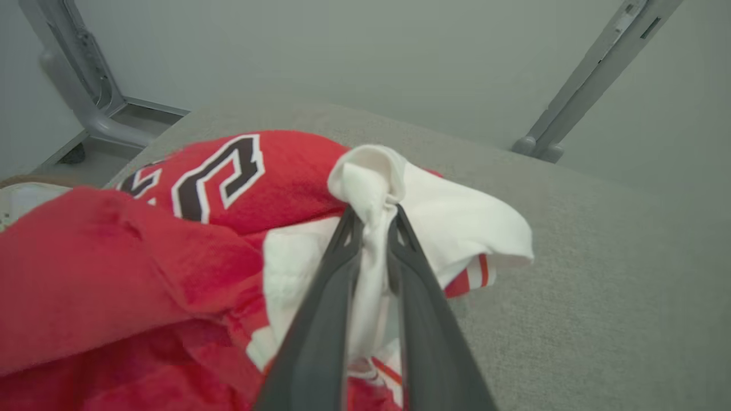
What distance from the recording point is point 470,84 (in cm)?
51.8

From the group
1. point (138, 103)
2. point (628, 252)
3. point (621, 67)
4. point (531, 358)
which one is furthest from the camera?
point (138, 103)

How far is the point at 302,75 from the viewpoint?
563 mm

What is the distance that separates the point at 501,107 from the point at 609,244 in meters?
0.37

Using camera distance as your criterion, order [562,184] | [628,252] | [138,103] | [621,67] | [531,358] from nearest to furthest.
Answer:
[531,358], [628,252], [562,184], [621,67], [138,103]

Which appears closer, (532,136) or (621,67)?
(621,67)

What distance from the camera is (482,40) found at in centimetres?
46.2

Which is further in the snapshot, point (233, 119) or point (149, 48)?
point (149, 48)

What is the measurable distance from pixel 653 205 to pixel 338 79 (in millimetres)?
520

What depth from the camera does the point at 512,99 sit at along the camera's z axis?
0.52 meters

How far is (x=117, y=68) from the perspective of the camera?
62.4 cm

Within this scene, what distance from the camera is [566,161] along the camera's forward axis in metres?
0.60

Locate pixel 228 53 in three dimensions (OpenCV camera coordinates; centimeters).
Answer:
(-27.7, -29.3, 55.6)

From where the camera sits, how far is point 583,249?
0.776 ft

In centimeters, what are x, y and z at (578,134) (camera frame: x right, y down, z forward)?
(42.9, -12.7, 55.0)

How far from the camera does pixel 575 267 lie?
22.1cm

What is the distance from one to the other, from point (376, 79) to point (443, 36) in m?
0.14

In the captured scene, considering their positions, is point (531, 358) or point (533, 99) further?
point (533, 99)

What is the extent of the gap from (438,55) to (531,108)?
212 mm

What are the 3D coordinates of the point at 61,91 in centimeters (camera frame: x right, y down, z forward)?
(-58.7, -20.5, 50.3)

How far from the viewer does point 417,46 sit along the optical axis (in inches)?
19.18

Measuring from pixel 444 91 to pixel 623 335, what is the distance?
0.46 metres

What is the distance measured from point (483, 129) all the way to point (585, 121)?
188 millimetres
